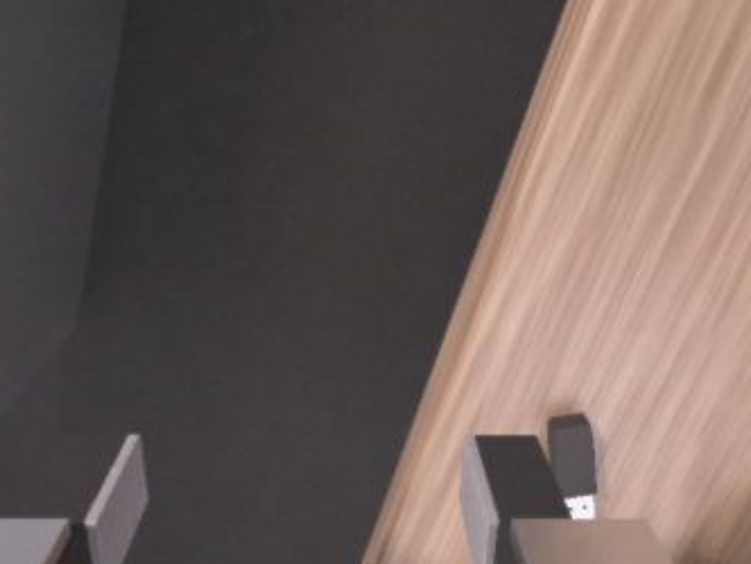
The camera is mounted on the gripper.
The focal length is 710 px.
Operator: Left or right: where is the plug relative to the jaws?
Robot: right
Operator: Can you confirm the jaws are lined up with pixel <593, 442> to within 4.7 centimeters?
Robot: No.
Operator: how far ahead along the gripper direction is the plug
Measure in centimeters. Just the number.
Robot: 7.7
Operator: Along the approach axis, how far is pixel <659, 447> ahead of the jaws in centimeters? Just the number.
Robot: 8.7
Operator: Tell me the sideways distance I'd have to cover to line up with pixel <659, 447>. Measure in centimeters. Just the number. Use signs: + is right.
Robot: +12.2
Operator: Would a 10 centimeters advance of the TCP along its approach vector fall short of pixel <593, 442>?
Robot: No.
